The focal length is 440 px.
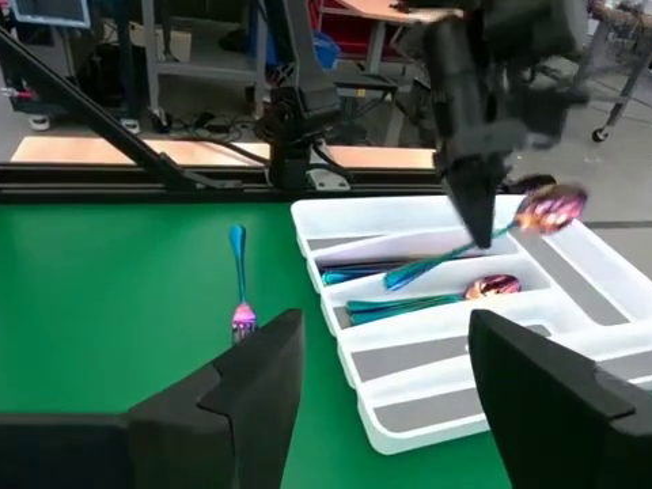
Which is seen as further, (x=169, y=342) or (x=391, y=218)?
(x=391, y=218)

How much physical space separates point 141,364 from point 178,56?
8.631 feet

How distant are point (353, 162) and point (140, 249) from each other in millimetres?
376

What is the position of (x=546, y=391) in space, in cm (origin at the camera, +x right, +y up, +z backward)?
(3.6, -2.4, -7.0)

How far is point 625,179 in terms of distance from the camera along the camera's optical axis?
9.901 ft

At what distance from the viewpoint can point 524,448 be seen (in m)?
0.078

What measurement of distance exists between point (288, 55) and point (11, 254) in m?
0.359

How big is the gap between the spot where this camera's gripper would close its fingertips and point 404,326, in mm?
318

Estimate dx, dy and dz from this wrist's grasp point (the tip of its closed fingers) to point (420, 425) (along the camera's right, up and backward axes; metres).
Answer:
(0.061, -0.128, -0.244)

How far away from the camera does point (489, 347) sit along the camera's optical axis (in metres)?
0.092

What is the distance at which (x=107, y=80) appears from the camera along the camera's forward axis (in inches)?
102.42

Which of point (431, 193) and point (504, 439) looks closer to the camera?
point (504, 439)

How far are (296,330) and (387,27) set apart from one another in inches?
137.02

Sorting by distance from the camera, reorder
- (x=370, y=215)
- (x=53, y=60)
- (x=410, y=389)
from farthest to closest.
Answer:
(x=53, y=60) → (x=370, y=215) → (x=410, y=389)

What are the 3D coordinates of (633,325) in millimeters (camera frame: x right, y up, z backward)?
(310, -81, -425)

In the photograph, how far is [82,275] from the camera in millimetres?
445

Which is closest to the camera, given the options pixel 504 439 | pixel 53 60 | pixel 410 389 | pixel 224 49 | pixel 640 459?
pixel 640 459

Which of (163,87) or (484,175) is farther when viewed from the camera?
(163,87)

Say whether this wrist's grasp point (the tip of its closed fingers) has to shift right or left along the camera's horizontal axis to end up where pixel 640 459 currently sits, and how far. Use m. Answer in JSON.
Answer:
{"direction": "right", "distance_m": 0.022}

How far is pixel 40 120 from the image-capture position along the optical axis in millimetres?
2385

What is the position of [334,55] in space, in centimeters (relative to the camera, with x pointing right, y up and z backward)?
(5.6, 115.4, -268.3)

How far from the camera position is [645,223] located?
2.541 meters

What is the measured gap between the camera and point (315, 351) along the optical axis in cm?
40.7

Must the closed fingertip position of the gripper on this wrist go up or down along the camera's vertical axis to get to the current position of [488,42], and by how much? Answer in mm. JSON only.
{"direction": "up", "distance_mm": 184}

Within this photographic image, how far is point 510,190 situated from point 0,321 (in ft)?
2.159

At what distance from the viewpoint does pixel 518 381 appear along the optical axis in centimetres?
7.9

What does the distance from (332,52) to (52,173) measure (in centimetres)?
239.4
